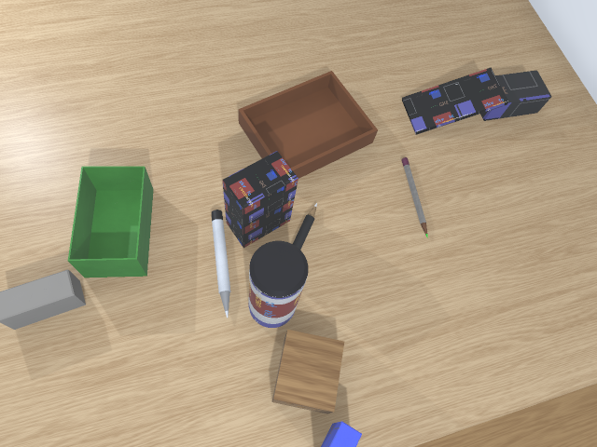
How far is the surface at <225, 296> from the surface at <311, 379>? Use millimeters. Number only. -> 132
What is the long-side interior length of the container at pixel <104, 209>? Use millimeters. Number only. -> 110
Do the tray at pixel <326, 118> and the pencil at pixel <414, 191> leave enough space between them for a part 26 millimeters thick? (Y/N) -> Y
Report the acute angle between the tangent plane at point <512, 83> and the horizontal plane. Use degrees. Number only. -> 0
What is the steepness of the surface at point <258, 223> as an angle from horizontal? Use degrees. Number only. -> 90
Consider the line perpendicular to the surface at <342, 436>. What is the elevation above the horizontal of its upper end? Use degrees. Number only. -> 89
